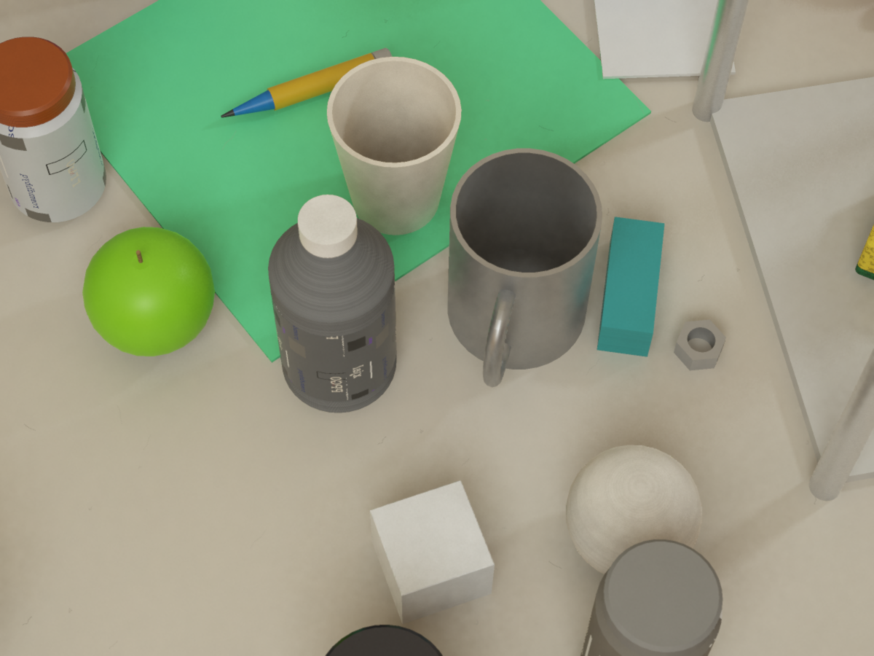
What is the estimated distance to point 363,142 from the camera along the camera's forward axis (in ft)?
3.537

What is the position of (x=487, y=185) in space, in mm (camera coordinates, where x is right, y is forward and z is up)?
(29, 1006, 81)

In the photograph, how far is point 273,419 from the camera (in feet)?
3.371

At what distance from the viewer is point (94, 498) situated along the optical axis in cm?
100.3

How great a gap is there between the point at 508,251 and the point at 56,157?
274 mm

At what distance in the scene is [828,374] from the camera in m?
1.035

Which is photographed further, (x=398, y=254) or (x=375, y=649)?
(x=398, y=254)

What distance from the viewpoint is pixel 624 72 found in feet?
3.745

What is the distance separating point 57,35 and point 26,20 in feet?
0.080

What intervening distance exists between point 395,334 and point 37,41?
0.866 ft

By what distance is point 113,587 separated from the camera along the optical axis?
0.978 metres

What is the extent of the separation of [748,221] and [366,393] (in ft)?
0.858

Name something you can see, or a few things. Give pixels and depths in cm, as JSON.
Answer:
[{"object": "cup", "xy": [395, 130], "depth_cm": 108.2}, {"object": "jar", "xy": [46, 133], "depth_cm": 100.5}]

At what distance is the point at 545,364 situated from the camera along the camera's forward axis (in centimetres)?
104.6

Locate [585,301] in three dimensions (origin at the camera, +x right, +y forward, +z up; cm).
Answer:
(8.5, 101.8, 1.5)

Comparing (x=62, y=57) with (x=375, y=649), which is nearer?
(x=375, y=649)

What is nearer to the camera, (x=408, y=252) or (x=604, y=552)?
(x=604, y=552)

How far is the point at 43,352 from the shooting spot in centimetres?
104.7
